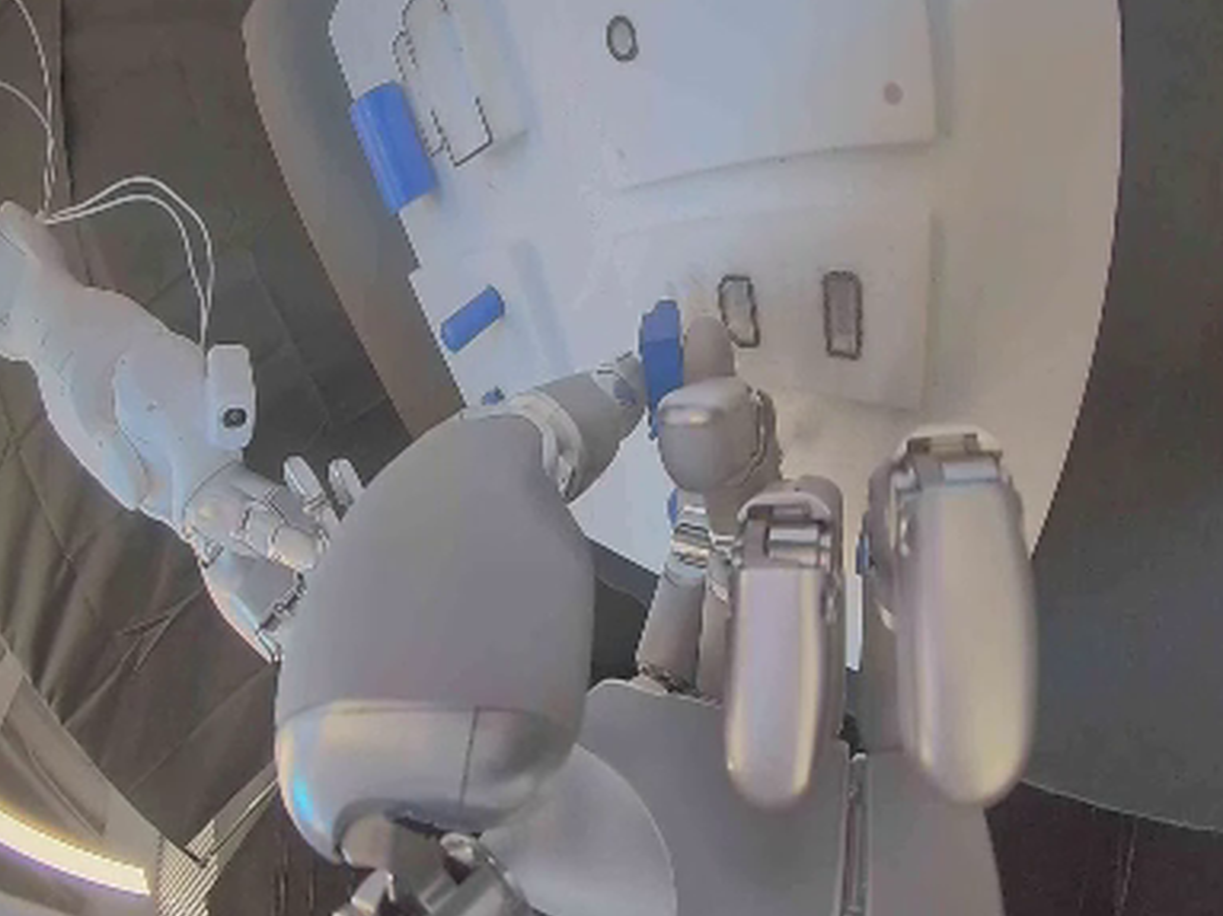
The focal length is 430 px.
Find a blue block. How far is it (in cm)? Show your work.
Pixel: (387, 132)
Opposite edges: (372, 92), (414, 199)
Size in pixels = sqrt((414 - 372)^2 + (199 - 92)^2) = 115 px
Actual size ≈ 5.7 cm
Distance from the camera = focal length * actual size / size in pixels = 430 * 5.7 / 115 = 21.3 cm
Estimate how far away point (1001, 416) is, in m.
0.10
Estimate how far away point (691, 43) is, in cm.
10.4
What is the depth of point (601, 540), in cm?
34.6
